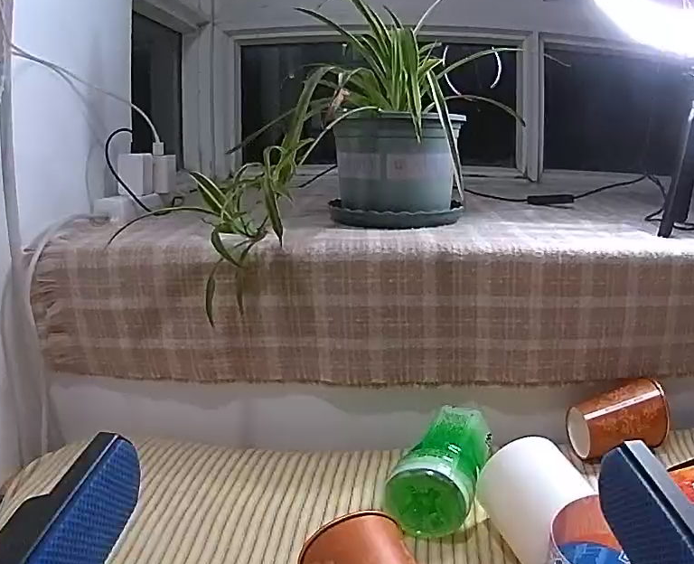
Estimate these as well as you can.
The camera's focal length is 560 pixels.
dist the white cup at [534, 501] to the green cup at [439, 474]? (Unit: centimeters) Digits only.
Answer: 7.1
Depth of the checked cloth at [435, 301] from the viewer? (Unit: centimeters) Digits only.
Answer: 49.1
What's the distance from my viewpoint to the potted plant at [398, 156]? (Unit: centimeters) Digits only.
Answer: 55.6
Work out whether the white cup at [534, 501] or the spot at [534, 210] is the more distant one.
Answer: spot at [534, 210]
